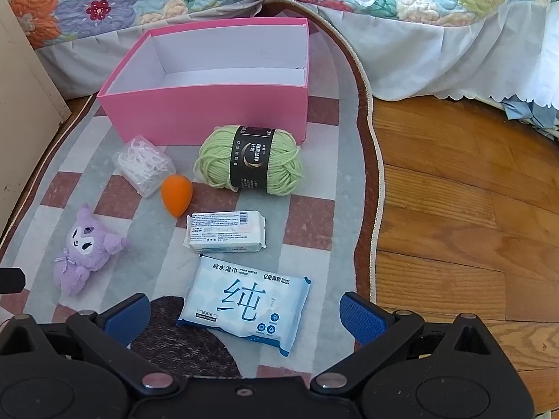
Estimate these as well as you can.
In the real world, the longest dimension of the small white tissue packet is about 8.7 cm.
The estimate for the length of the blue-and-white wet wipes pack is 11.5 cm.
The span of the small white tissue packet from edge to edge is 4.6 cm.
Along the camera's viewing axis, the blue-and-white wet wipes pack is 27.9 cm out.
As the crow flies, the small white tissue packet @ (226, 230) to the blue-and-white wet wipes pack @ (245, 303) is 8.7 cm.
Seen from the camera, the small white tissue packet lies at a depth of 32.7 cm.
